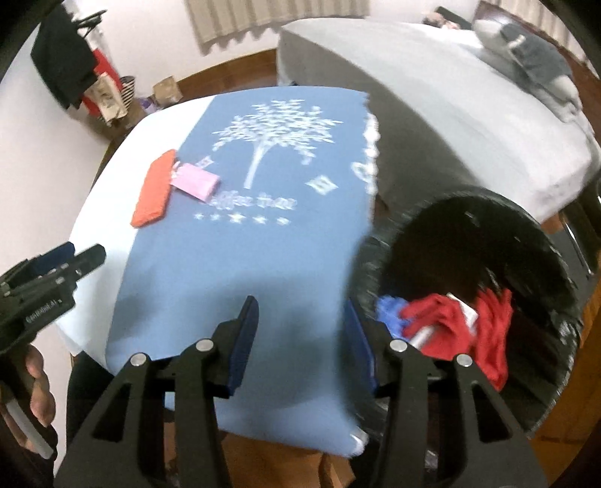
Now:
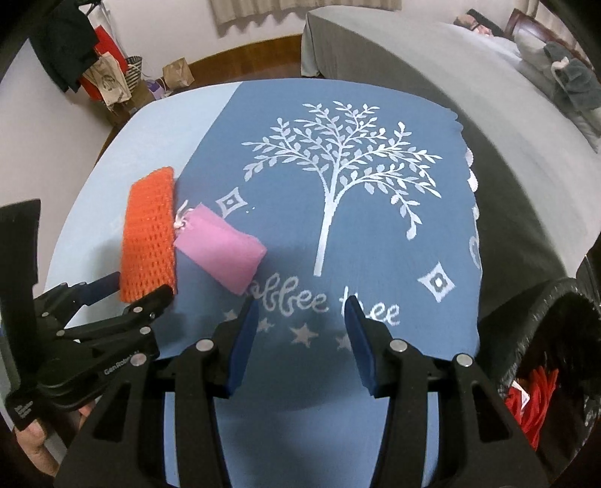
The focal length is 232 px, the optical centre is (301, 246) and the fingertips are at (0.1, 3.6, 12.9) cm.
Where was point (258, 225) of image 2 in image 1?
[218, 171]
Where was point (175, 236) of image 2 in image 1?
[171, 182]
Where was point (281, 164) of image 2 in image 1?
[234, 140]
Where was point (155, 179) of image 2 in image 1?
[165, 157]
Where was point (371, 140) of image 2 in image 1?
[292, 119]
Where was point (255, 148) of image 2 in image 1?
[220, 134]
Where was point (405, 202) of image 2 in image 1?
[305, 147]
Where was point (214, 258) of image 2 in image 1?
[192, 186]
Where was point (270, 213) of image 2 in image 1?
[225, 164]
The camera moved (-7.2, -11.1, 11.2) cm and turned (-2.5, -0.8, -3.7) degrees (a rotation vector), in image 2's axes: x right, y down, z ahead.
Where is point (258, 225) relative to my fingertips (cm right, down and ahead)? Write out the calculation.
In image 1: (218, 171)
Lens distortion: too large to triangulate
Depth ≈ 19.1 cm
Right of the camera = (x - centre x) * depth / focal length = (258 - 301) * 19.1 / 232 = -3.5 cm
Down from the camera = (y - centre y) * depth / focal length = (225 - 246) * 19.1 / 232 = -1.7 cm
From the fingertips = (right, down, depth) - fingertips = (-3.5, -1.7, 19.1) - (0.1, 3.6, 12.9) = (-3.6, -5.3, 6.2) cm
Would closing now pinch that exact spot? no
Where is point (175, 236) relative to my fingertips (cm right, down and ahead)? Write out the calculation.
In image 1: (171, 182)
Lens distortion: too large to triangulate
Depth ≈ 18.2 cm
Right of the camera ≈ -11.2 cm
Down from the camera ≈ -0.9 cm
From the fingertips = (right, down, depth) - fingertips = (-11.2, -0.9, 18.2) - (0.1, 3.6, 12.9) = (-11.3, -4.5, 5.3) cm
Would closing now pinch that exact spot? no
